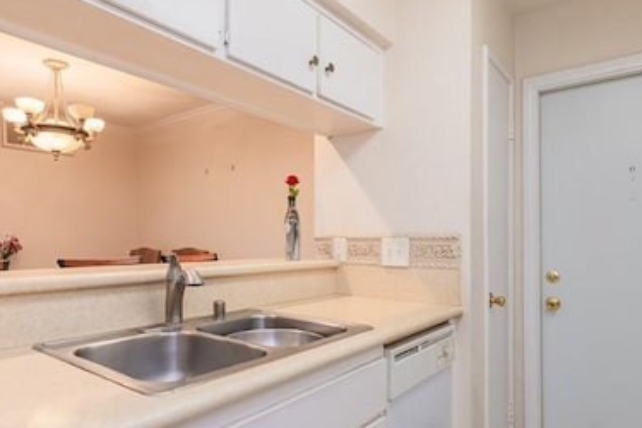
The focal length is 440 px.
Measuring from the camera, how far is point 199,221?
4271mm

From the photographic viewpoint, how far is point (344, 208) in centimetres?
225

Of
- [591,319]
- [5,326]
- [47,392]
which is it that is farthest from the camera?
[591,319]

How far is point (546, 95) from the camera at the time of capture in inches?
103

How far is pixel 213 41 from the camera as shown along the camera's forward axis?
1281mm

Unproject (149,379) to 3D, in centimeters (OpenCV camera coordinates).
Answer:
(-49, 47, 114)

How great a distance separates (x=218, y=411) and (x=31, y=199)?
4316 millimetres

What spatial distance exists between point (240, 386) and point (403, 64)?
1.76 m

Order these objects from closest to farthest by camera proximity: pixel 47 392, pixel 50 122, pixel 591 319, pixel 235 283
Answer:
pixel 47 392
pixel 235 283
pixel 591 319
pixel 50 122

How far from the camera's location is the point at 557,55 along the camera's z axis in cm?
258

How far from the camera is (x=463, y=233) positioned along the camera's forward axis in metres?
1.94

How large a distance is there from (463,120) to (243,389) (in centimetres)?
155

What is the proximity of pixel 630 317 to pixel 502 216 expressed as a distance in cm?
74

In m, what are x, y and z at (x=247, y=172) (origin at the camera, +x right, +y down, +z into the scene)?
(-0.69, -0.37, 3.88)

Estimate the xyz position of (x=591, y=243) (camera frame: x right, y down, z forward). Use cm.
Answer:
(130, 17, 245)

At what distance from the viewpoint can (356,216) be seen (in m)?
2.21

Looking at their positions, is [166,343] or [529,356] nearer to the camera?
[166,343]

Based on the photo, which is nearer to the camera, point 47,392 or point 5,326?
point 47,392

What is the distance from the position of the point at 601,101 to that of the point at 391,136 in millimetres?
1106

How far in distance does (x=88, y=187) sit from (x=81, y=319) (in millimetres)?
4012

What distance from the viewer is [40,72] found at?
3204mm

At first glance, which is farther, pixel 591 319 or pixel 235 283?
pixel 591 319

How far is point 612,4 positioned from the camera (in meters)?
2.49
